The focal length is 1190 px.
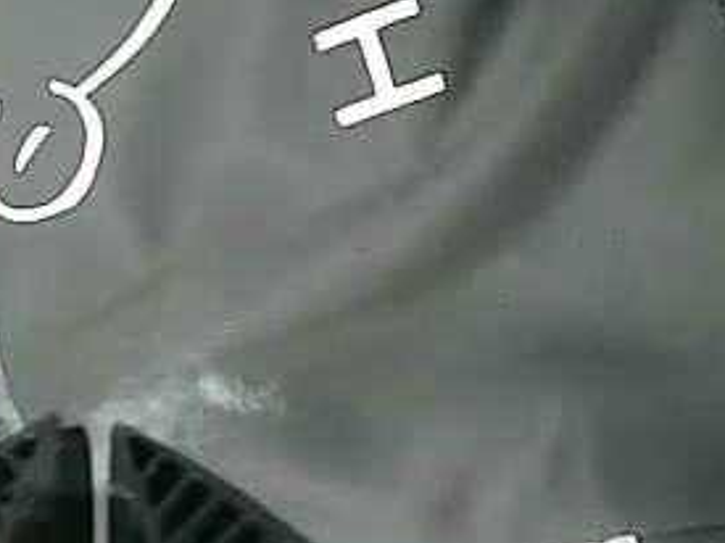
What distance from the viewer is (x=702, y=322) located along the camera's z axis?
20.2 cm

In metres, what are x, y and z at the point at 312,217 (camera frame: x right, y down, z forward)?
(-0.009, -0.009, 0.208)

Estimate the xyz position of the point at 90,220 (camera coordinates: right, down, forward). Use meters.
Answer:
(-0.050, -0.010, 0.218)

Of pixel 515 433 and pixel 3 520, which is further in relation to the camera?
pixel 515 433

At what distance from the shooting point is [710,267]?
0.663 feet

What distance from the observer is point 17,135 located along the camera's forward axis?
0.726 feet

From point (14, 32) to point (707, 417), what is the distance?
139 millimetres

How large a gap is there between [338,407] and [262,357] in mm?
16

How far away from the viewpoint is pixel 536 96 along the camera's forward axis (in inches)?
7.96

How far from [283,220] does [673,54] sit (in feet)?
0.221

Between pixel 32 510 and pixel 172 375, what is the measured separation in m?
0.100

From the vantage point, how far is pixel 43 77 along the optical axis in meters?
0.220

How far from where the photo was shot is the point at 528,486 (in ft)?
0.675

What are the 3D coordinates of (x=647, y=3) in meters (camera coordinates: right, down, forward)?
(0.044, -0.042, 0.201)

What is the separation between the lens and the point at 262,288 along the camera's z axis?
210 mm

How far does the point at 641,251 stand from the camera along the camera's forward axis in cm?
20.3

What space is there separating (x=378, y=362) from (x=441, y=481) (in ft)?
0.075

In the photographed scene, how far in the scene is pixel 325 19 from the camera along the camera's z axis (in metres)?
0.208

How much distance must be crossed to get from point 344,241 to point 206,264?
25 millimetres

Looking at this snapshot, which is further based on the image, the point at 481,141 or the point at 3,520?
the point at 481,141

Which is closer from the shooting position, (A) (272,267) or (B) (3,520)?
(B) (3,520)
